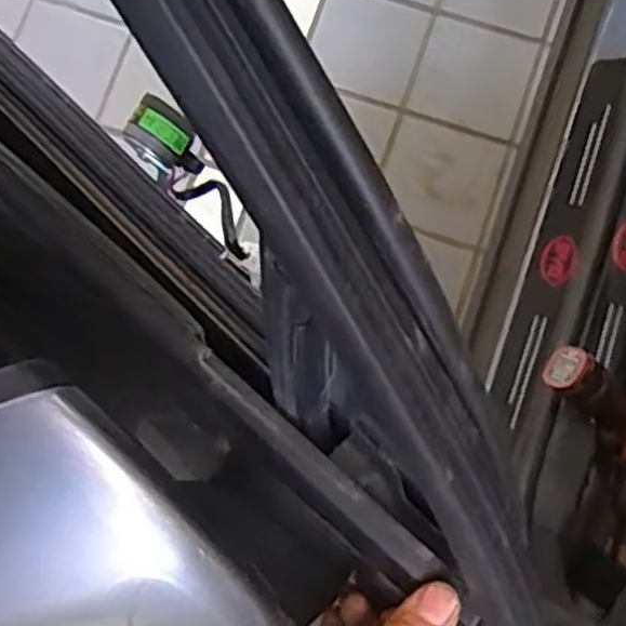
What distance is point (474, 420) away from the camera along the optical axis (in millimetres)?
284

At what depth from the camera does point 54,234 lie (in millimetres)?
374

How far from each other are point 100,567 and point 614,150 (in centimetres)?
101.1

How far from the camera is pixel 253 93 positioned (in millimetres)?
236

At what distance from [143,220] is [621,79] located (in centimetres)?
92.4

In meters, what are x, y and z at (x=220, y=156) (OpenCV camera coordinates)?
(-0.028, -0.046, 0.243)

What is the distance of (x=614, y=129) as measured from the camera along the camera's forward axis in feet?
3.687

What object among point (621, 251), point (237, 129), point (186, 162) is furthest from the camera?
point (621, 251)

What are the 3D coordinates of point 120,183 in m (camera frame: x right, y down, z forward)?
(-0.098, -0.066, 0.416)

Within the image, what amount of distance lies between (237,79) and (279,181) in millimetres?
31

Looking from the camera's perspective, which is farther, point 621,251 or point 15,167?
point 621,251

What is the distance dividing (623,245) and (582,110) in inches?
9.16

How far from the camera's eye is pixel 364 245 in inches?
10.15

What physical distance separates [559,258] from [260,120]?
92.1cm

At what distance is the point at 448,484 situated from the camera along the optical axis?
0.283m

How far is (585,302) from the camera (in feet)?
3.446

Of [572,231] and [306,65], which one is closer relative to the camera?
[306,65]

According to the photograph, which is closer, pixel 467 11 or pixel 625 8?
pixel 625 8

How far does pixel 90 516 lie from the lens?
0.256 meters

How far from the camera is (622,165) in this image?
1.095 metres

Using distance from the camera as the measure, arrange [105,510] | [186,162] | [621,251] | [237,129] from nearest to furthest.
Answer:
[237,129], [105,510], [186,162], [621,251]

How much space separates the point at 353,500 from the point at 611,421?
2.223ft

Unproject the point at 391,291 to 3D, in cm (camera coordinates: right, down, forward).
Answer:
(2.5, -0.7, 26.4)
